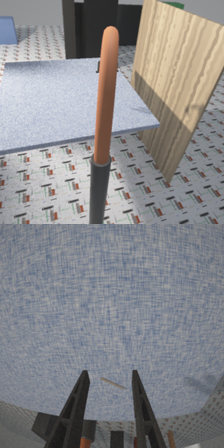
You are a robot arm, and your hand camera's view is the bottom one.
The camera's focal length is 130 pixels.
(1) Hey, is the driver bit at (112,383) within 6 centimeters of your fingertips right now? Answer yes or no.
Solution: no
